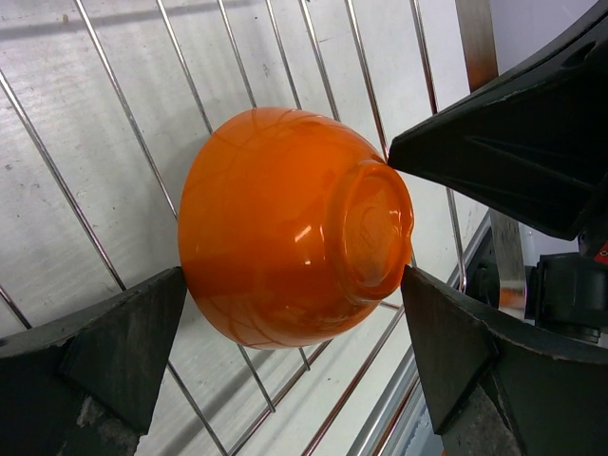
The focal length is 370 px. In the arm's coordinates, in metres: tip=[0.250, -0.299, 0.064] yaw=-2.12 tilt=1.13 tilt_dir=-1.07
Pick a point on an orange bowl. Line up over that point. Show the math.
Orange bowl: pixel (296, 220)
Going straight down, the gripper lands at: (289, 292)
Error right in the picture: about -0.018 m
Error up in the picture: about 0.025 m
Picture right, in the arm's axes = (cos(yaw), sin(yaw)) = (cos(-2.12), sin(-2.12)) = (-0.522, -0.853)
Picture up, in the arm's axes = (-sin(yaw), cos(yaw)) = (0.853, -0.522)
Move = error right * picture right + error up * picture up = -0.018 * (-0.522, -0.853) + 0.025 * (0.853, -0.522) = (0.031, 0.002) m
Target = tip + move = (0.250, -0.299) + (0.031, 0.002) = (0.281, -0.297) m
Distance to move = sqrt(0.031^2 + 0.002^2) = 0.031 m
Lined up to begin with (within 0.02 m)? 0.031 >= 0.02, so no
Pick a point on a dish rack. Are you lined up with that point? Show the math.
Dish rack: pixel (106, 80)
Going straight down, the gripper lands at: (289, 292)
Error right in the picture: about -0.055 m
Error up in the picture: about 0.084 m
Picture right, in the arm's axes = (cos(yaw), sin(yaw)) = (cos(-2.12), sin(-2.12)) = (-0.522, -0.853)
Picture up, in the arm's axes = (-sin(yaw), cos(yaw)) = (0.853, -0.522)
Move = error right * picture right + error up * picture up = -0.055 * (-0.522, -0.853) + 0.084 * (0.853, -0.522) = (0.100, 0.003) m
Target = tip + move = (0.250, -0.299) + (0.100, 0.003) = (0.350, -0.296) m
Distance to move = sqrt(0.100^2 + 0.003^2) = 0.100 m
Lined up (within 0.02 m)? 0.100 >= 0.02, so no
